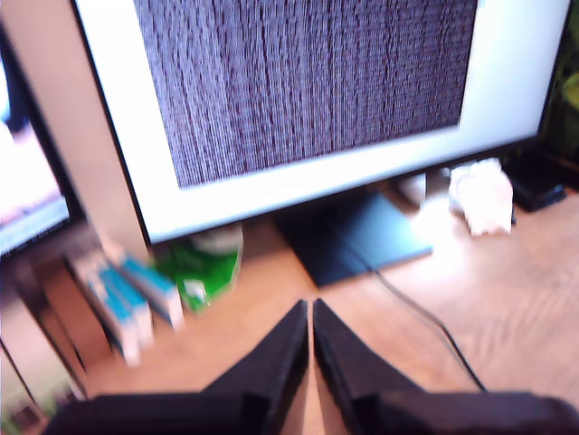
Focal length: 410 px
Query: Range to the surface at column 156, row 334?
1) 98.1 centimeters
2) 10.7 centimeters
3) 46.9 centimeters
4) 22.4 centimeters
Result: 3
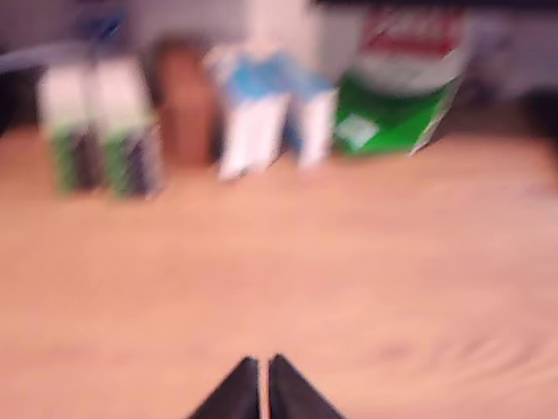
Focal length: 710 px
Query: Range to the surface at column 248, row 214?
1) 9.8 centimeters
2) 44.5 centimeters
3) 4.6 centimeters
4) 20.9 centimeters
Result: 2
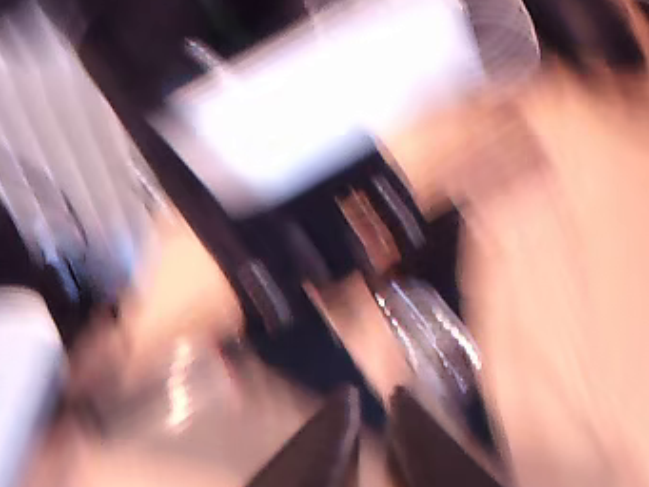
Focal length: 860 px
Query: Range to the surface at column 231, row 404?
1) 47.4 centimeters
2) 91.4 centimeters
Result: 1
